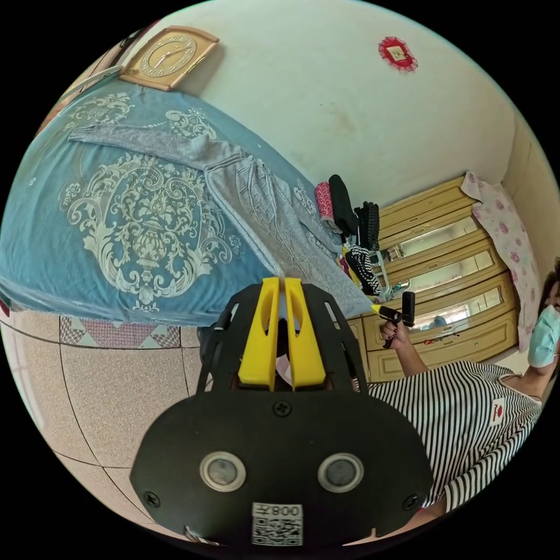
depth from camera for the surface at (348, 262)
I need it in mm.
1133mm

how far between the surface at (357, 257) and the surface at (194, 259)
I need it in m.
1.055m

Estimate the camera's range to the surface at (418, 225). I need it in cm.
141.7cm

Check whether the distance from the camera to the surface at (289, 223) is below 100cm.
Yes

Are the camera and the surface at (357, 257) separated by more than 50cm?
Yes

